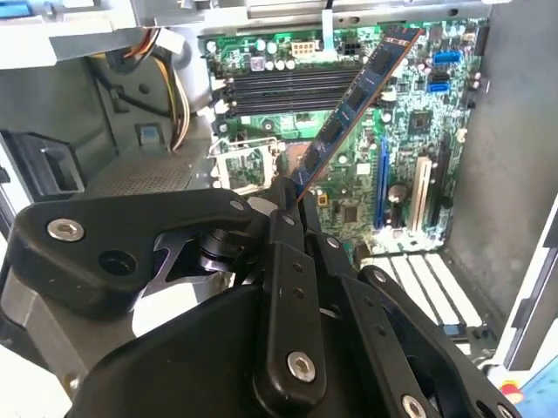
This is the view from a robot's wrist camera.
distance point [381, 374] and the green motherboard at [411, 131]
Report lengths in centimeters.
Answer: around 31.1 cm
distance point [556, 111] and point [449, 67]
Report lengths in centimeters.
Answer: around 10.4 cm
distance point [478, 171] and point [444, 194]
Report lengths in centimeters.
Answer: around 4.8 cm
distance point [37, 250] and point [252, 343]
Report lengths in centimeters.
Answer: around 4.5 cm
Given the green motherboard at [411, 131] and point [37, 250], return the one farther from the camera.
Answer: the green motherboard at [411, 131]
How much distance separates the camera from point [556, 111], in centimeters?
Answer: around 23.2 cm
